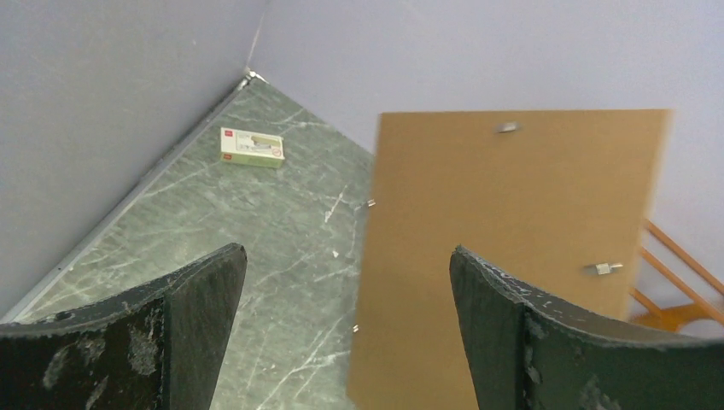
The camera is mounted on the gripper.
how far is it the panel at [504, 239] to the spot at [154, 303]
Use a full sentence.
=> The direct distance between the panel at [504, 239] and the spot at [154, 303] works out to 308 millimeters.
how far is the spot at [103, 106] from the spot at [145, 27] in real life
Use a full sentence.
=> Between the spot at [145, 27] and the spot at [103, 106], the distance is 97 millimeters.
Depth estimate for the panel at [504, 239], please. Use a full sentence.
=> From the viewpoint of this photo, the panel at [504, 239] is 336 millimeters away.
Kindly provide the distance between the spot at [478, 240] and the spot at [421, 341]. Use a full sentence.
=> A string stretched from the spot at [478, 240] to the spot at [421, 341] would measure 138 millimeters.
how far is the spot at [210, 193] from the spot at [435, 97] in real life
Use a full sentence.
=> A string stretched from the spot at [435, 97] to the spot at [210, 193] would measure 447 millimeters.
